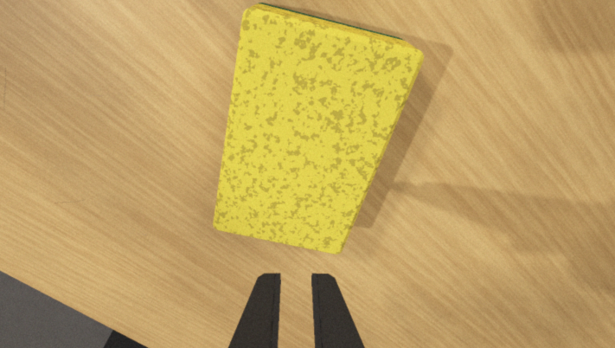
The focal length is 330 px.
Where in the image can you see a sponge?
(308, 125)

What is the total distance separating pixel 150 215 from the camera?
18.6 cm

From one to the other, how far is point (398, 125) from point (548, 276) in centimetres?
14.3

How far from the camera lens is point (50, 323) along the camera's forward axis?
169.2cm

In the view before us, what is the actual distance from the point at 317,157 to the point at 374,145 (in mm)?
23

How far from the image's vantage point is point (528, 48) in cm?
14.2

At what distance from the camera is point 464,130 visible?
16.1cm

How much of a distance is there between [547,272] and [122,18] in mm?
264

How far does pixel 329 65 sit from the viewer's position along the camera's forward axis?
116 millimetres

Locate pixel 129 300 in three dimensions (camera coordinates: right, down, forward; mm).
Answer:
(-125, 89, 224)

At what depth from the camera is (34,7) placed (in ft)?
0.429

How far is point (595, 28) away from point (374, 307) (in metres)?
0.185

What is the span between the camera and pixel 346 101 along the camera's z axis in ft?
0.401

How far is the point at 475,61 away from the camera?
0.145 metres

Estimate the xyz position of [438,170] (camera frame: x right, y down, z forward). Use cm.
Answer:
(6.6, -0.2, 17.2)
